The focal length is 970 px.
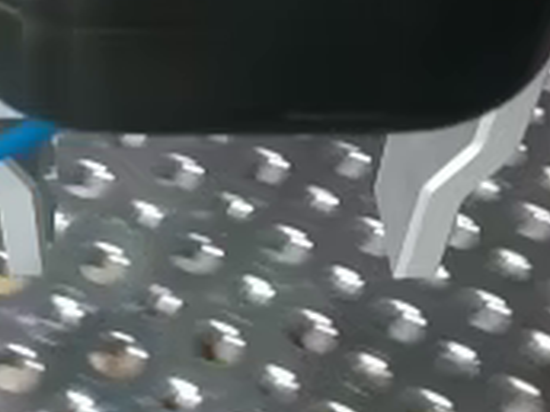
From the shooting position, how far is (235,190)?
8.31 inches

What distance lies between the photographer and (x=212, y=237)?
0.668ft

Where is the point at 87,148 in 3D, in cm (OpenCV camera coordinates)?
(-4.0, -1.2, 20.5)

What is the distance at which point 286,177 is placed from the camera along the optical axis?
21.7 centimetres

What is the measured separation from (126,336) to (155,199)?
0.03m

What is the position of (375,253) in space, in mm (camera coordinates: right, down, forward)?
(21, 10, 214)

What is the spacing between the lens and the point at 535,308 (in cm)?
22.0

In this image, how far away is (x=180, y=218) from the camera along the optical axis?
204 mm

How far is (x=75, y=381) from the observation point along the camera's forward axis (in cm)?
17.9

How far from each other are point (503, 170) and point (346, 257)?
0.160 feet

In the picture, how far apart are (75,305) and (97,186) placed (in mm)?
28

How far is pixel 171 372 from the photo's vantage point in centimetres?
18.6

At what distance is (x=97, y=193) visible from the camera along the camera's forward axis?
200 millimetres

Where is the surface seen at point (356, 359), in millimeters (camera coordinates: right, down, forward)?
(16, 31, 200)

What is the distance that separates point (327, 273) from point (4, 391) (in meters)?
0.07

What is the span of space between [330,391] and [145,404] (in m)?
0.04

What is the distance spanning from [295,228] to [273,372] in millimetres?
34

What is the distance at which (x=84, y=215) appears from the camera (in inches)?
7.75

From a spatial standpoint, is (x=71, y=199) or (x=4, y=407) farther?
(x=71, y=199)

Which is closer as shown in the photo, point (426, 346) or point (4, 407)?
point (4, 407)

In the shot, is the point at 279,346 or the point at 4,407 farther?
the point at 279,346
